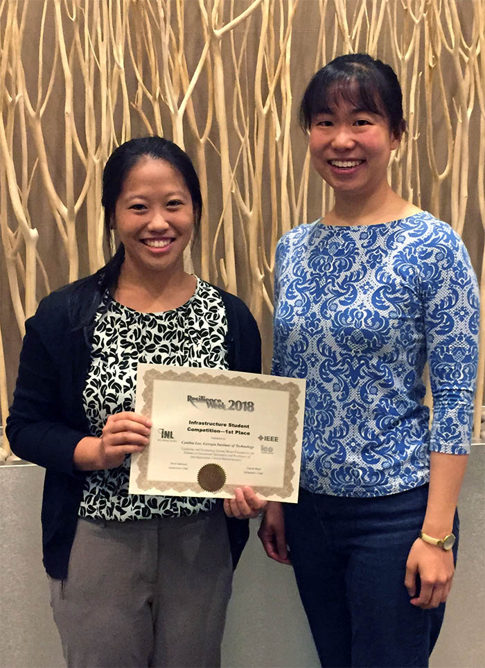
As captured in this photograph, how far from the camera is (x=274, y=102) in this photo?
156 cm

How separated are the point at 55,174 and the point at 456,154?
1.01 meters

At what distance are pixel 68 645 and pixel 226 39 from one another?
55.2 inches

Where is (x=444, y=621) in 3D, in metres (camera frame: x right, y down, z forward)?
(0.49, 0.70, 1.58)

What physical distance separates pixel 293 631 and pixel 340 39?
147cm

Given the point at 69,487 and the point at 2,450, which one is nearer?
the point at 69,487

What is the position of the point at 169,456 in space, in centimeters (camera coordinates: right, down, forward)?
(-10, 17, 92)

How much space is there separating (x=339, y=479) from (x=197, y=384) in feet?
0.81

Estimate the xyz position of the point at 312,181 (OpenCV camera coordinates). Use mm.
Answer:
(184, -403, 1724)

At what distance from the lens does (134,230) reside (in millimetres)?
935

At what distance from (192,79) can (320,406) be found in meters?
0.91

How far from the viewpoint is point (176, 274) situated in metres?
1.00

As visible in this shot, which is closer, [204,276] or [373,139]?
[373,139]

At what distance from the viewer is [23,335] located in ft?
5.23

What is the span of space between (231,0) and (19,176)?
674 millimetres

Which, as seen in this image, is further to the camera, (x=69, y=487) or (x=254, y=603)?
(x=254, y=603)

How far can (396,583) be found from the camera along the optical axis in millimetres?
909

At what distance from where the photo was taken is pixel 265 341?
1.72 meters

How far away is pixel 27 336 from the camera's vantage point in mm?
971

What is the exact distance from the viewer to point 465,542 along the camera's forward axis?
5.15 ft

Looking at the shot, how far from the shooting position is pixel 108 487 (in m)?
0.94
